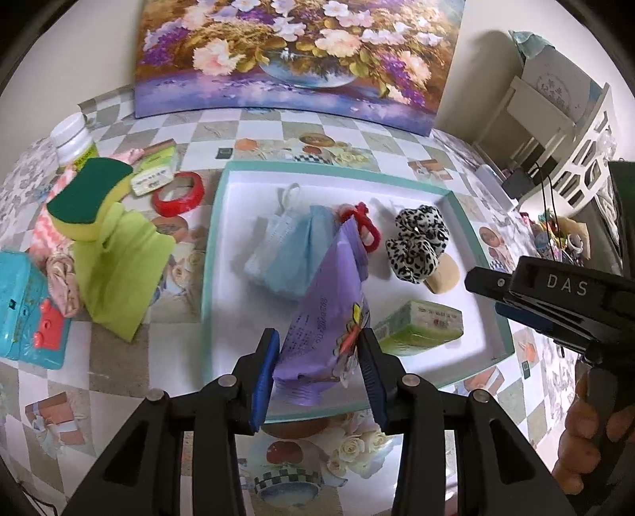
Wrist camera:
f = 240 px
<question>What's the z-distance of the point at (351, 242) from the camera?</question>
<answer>12.0 centimetres</answer>
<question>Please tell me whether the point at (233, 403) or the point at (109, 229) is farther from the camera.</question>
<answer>the point at (109, 229)</answer>
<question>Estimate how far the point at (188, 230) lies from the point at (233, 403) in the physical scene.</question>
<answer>18.9 centimetres</answer>
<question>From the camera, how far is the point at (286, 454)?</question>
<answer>14.1 centimetres</answer>
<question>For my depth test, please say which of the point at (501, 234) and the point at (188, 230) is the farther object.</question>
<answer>the point at (501, 234)</answer>
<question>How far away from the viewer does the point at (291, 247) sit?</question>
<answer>19.9 centimetres</answer>
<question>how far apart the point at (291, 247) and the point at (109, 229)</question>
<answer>17.8 centimetres</answer>
